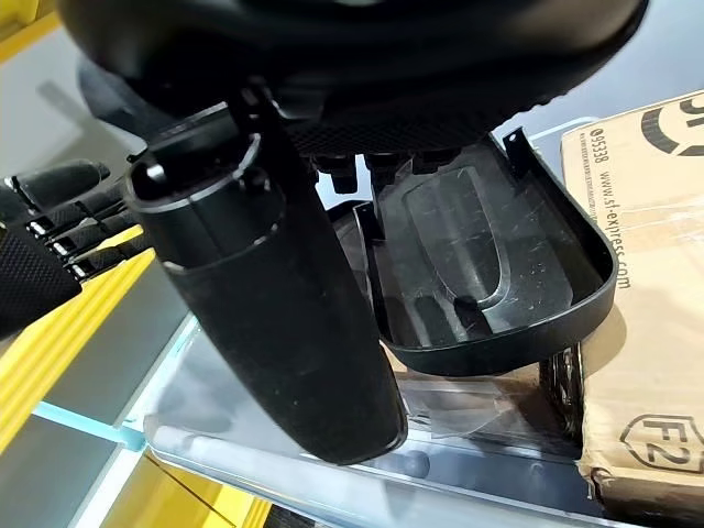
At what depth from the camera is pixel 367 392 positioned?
8.1 cm

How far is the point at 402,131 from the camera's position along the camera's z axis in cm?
6.4

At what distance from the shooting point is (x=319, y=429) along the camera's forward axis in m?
0.082

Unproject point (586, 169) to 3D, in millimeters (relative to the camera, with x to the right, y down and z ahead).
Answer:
(185, -81, 261)

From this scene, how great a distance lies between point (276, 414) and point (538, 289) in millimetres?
172

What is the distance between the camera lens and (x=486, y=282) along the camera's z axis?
0.217m

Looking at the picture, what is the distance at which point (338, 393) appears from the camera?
7.7 centimetres

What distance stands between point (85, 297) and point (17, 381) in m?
0.108

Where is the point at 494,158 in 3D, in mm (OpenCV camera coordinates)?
(119, -95, 277)

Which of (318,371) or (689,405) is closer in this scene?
(318,371)

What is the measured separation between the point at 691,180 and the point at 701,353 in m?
0.122

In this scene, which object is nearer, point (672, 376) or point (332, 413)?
point (332, 413)

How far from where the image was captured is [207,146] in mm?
54

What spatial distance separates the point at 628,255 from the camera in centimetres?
20.4

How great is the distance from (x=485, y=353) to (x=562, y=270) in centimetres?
7.3

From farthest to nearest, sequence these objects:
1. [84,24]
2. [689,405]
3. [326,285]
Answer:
[689,405]
[326,285]
[84,24]

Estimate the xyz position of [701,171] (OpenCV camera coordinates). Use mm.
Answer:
(224, -65, 209)

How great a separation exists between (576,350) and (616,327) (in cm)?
2.6

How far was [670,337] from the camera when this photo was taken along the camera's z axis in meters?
0.165

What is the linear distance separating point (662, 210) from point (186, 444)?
1.315 ft

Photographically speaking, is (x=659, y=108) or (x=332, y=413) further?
(x=659, y=108)

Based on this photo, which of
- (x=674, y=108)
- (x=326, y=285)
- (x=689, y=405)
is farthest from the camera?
(x=674, y=108)

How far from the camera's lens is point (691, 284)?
0.573 ft
